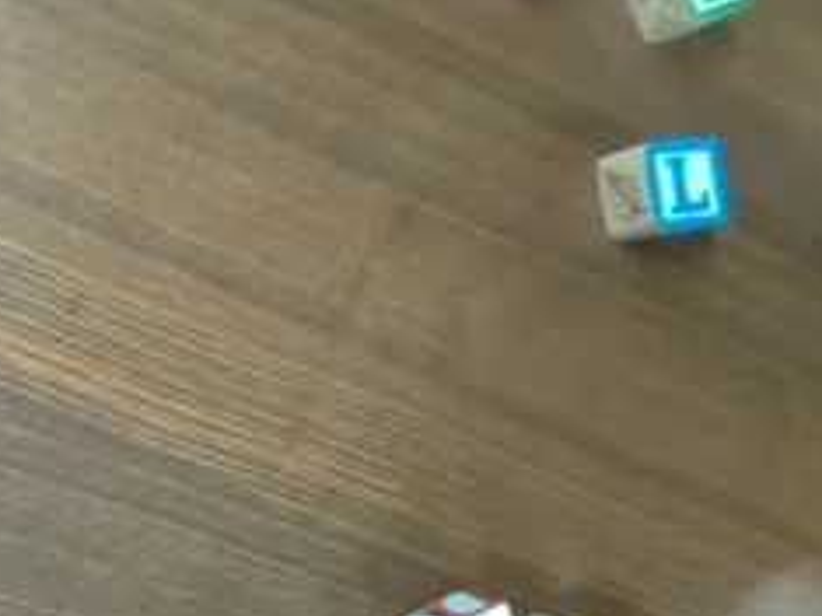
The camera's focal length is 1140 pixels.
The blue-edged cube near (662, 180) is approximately 4.2 cm in width.
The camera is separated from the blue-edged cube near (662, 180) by 38.2 cm.
